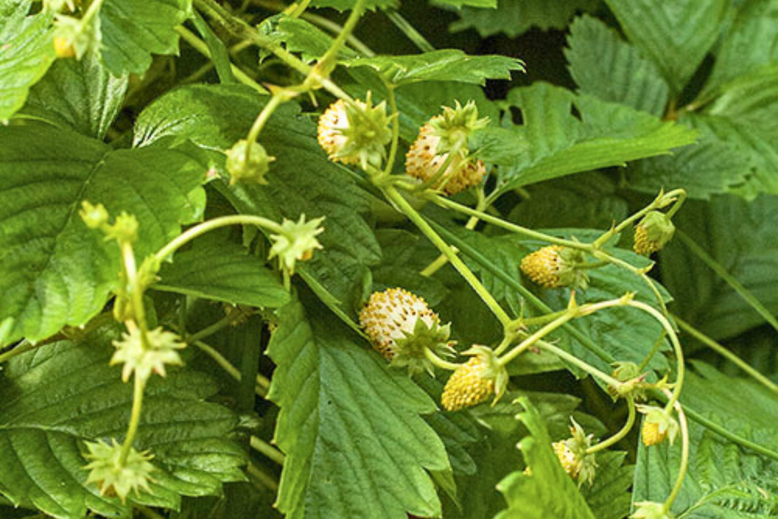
> Is the unripe white strawberry at pixel (404, 328) less than 11 cm from the camera? (Y/N)
N
> What's the depth of the point at (339, 225) in this frame, in cm?
27.4 cm
> Along the viewing direction, how far away is the green sepal at pixel (420, 344), in cm?
26.9 cm
> How far is the green leaf at pixel (285, 177) from where the picture was taken, in cm?
27.4 cm
> From this vantage point, how far off is the point at (172, 177), in cm?
25.7 cm
> What's the camera depth reading for the point at (92, 175), in cm?
26.0 cm
